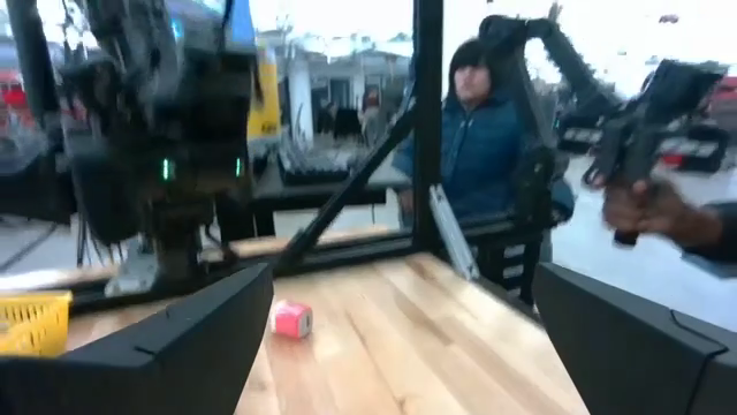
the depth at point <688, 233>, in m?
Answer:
~0.418 meters
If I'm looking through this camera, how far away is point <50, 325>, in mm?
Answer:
~347 millimeters
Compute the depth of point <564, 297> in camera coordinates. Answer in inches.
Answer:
~3.6 inches
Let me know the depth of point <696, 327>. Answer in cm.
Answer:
~6.6 centimeters
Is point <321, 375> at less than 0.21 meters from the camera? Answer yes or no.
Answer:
no
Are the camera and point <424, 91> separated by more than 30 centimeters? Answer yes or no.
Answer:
yes
